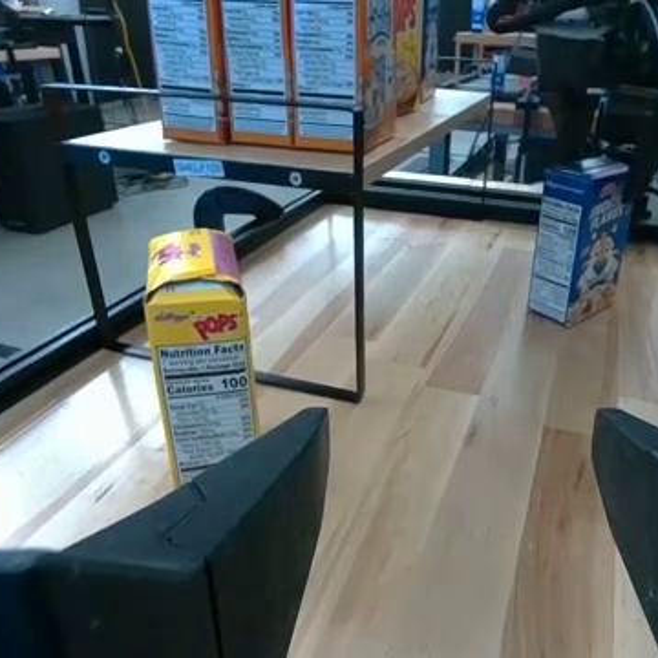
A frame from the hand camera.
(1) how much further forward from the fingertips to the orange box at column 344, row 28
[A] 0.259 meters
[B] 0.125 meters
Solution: A
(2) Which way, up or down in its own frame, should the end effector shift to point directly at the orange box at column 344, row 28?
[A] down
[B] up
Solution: B
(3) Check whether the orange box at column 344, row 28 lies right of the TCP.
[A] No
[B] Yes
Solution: A
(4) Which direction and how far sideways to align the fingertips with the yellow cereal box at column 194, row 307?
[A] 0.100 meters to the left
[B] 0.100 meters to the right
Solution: A
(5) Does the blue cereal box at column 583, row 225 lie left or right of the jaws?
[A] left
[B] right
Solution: B
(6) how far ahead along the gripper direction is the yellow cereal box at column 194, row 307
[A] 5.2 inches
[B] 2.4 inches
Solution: A
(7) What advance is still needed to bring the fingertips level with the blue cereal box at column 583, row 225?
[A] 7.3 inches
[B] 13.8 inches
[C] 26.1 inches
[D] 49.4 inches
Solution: B
